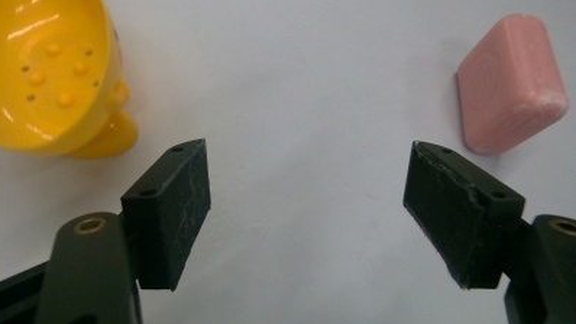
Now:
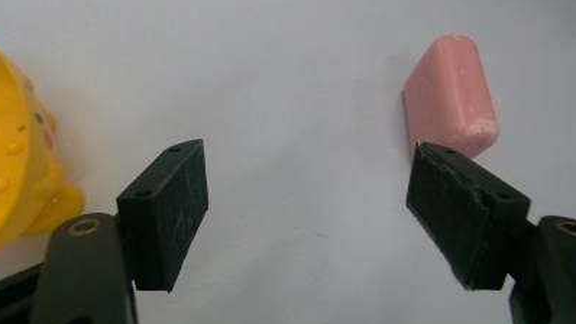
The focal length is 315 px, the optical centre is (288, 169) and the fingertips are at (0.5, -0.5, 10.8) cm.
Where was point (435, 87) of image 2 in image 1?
[500, 61]
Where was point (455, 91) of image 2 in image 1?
[523, 64]
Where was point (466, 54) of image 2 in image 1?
[535, 31]
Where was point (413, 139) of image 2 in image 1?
[467, 116]
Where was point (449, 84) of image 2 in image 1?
[517, 58]
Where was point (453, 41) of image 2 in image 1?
[522, 19]
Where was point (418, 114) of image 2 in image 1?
[477, 91]
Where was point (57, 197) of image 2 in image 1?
[114, 122]
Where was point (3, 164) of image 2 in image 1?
[70, 82]
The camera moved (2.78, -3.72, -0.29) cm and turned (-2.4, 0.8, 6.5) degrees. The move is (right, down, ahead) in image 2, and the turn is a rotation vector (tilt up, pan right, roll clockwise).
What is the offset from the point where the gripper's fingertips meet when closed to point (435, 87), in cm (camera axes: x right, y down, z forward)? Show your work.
In image 1: (500, 61)
Lens distortion: small
With the camera's turn undone = (500, 61) rotated by (2.4, -0.8, -6.5) degrees = (483, 24)
Shift in y = 24 - 87 = -63 px
Pixels from centre = 24 - 169 = -145 px
Depth = (focal length * move down - pixels from centre * move ahead) / shift = (315 * (-3.72) - (-145) * (-0.29)) / (-63) = (-1171.8 - 42.05) / (-63) = -1213.85 / (-63) = 19.3 cm
Right of the camera = (x - centre x) * depth / focal length = (435 - 288) * 19.3 / 315 = 9.0 cm
Down from the camera = (y - centre y) * depth / focal length = (87 - 169) * 19.3 / 315 = -5.0 cm
From the fingertips = (right, down, depth) - fingertips = (9.0, -5.0, 19.3) - (0.5, -0.5, 10.8) = (8.5, -4.5, 8.5) cm
Between the fingers? no
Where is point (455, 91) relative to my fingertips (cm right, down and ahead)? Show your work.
In image 1: (523, 64)
Lens distortion: small
With the camera's turn undone = (523, 64) rotated by (2.4, -0.8, -6.5) degrees = (506, 24)
Shift in y = 24 - 91 = -67 px
Pixels from centre = 24 - 169 = -145 px
Depth = (focal length * move down - pixels from centre * move ahead) / shift = (315 * (-3.72) - (-145) * (-0.29)) / (-67) = (-1171.8 - 42.05) / (-67) = -1213.85 / (-67) = 18.1 cm
Right of the camera = (x - centre x) * depth / focal length = (455 - 288) * 18.1 / 315 = 9.6 cm
Down from the camera = (y - centre y) * depth / focal length = (91 - 169) * 18.1 / 315 = -4.5 cm
From the fingertips = (right, down, depth) - fingertips = (9.6, -4.5, 18.1) - (0.5, -0.5, 10.8) = (9.1, -4.0, 7.3) cm
Between the fingers? no
